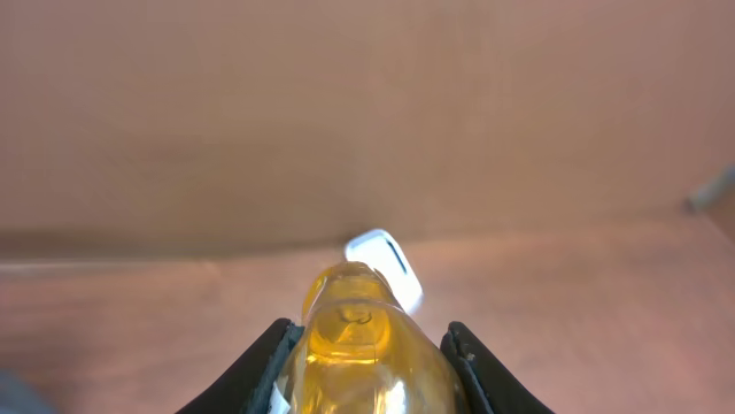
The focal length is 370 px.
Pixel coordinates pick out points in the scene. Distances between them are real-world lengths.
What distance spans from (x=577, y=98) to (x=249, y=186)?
19.70 inches

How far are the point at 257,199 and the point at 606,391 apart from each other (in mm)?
642

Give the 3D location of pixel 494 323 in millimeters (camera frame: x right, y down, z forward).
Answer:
(221, 203, 654)

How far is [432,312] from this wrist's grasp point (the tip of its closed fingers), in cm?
58.9

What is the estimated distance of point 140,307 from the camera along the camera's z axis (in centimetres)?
59.5

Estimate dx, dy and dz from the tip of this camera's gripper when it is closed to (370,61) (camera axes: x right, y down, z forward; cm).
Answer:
(0.3, -20.3, 33.6)

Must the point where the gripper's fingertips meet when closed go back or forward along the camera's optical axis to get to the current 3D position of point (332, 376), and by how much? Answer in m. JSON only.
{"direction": "back", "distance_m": 0.018}

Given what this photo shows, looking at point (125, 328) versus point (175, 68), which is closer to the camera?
point (175, 68)

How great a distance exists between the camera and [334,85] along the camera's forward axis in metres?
0.45

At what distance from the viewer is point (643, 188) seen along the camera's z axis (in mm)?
790

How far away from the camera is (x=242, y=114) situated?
0.45 meters

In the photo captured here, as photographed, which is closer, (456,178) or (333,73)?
(333,73)

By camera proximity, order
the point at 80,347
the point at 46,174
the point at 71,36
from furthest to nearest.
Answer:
the point at 80,347 > the point at 46,174 > the point at 71,36

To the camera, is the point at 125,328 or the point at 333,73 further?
the point at 125,328

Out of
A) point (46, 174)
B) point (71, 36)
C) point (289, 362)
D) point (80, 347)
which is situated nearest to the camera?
point (289, 362)

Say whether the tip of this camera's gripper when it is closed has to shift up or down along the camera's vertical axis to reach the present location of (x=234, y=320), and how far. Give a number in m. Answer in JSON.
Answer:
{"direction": "down", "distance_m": 0.148}

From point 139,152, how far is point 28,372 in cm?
35.6

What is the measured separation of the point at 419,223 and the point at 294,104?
1.190 ft

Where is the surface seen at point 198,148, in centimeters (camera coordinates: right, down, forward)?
(-22.2, -7.7, 48.3)

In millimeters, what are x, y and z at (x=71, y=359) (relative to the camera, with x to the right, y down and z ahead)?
(-431, 220, 536)

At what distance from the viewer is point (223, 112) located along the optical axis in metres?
0.45

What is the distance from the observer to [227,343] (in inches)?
22.72

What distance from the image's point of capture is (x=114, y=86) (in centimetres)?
39.8

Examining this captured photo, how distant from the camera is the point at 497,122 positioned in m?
0.55

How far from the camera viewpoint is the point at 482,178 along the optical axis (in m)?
0.65

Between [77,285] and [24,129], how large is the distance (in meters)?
0.30

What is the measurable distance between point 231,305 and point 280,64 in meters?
0.40
